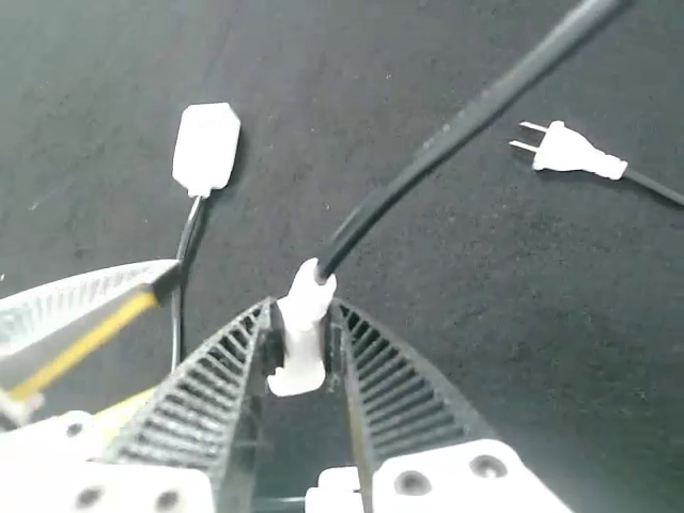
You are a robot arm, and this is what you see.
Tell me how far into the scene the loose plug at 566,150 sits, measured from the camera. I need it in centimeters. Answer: approximately 23.9 cm
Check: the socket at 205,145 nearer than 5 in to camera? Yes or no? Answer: no
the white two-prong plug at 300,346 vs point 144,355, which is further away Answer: point 144,355
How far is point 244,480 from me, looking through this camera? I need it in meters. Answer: approximately 0.091 m
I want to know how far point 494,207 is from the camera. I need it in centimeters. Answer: approximately 25.1 cm
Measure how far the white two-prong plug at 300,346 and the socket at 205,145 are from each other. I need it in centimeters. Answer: approximately 20.4 cm
